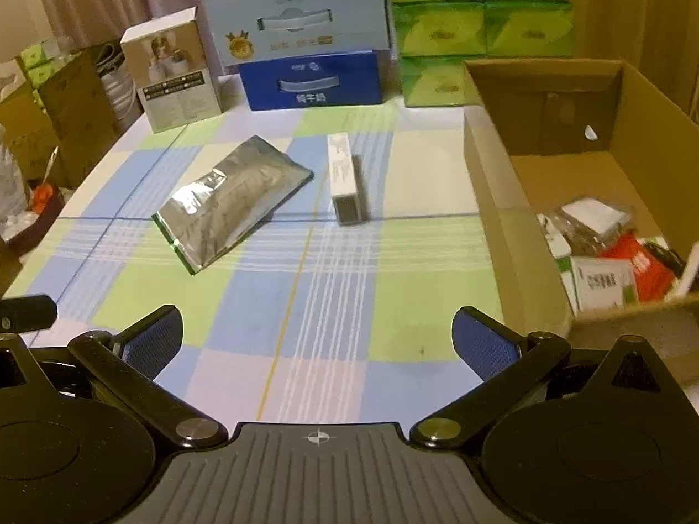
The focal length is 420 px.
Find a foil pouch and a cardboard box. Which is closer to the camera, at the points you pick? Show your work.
Foil pouch: pixel (203, 220), depth ≈ 42.1 cm
Cardboard box: pixel (335, 11), depth ≈ 53.1 cm
Comparison: 42.1 < 53.1
Closer to the camera: foil pouch
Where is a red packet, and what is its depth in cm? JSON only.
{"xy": [655, 278], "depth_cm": 23.9}
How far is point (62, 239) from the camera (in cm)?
50.2
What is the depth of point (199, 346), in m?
0.337
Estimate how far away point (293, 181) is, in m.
0.479
